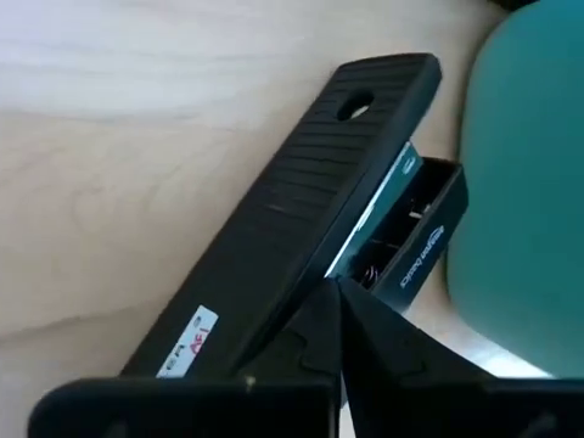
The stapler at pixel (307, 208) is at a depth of 95 millimeters.
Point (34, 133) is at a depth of 74 millimeters.
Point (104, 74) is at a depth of 78 millimeters.
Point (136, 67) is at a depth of 81 millimeters.
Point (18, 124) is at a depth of 73 millimeters.
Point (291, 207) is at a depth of 97 millimeters.
